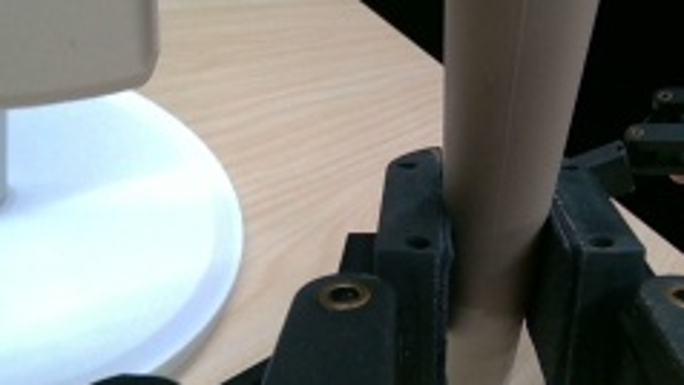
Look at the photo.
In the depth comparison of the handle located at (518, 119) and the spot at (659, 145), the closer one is the handle located at (518, 119).
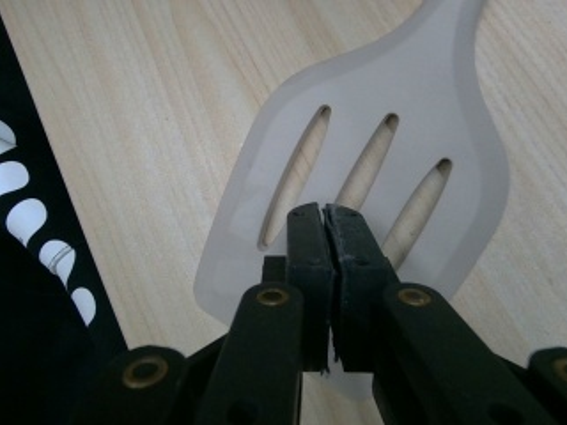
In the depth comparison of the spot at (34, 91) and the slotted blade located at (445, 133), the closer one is the slotted blade located at (445, 133).
